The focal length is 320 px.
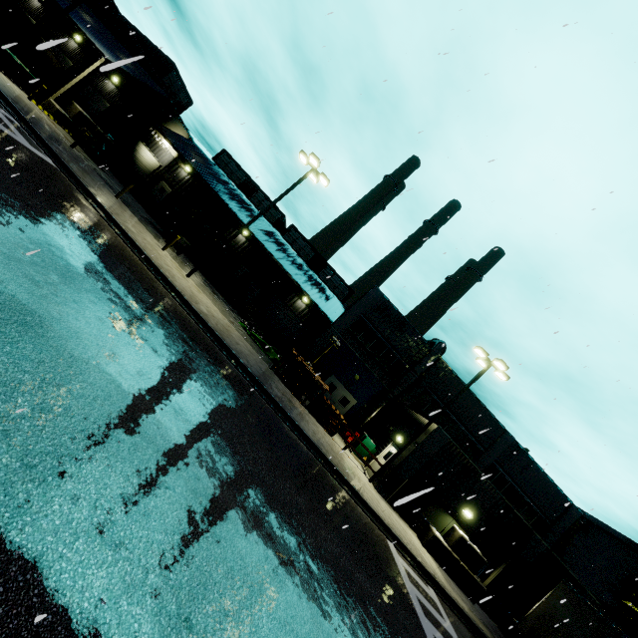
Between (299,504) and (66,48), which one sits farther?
(66,48)

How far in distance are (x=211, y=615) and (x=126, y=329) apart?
573cm

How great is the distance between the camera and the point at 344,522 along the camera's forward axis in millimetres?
9867

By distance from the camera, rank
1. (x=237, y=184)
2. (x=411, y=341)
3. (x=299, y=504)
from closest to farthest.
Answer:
(x=299, y=504) → (x=411, y=341) → (x=237, y=184)

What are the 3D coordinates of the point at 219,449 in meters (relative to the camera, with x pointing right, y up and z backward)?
(-2.08, -2.73, -6.70)

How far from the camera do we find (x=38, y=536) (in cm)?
276

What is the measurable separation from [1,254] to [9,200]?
9.40 ft

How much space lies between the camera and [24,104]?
16203mm

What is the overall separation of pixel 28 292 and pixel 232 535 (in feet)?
16.8

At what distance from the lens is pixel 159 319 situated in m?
9.62

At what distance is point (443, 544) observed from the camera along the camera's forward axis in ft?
54.3

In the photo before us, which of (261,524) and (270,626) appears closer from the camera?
(270,626)

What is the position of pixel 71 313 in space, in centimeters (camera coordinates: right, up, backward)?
(-453, 10, -583)

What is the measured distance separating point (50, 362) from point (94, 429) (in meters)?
1.18

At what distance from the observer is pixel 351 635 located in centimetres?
560

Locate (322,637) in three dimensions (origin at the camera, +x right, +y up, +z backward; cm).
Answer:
(5, -490, -491)

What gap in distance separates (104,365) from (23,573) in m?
3.50

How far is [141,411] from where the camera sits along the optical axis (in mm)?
5371

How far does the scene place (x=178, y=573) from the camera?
3.64 m

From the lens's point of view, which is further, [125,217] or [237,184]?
[237,184]

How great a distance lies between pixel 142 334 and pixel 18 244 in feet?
9.32

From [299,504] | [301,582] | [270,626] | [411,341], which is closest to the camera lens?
[270,626]

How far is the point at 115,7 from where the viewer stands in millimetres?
28656
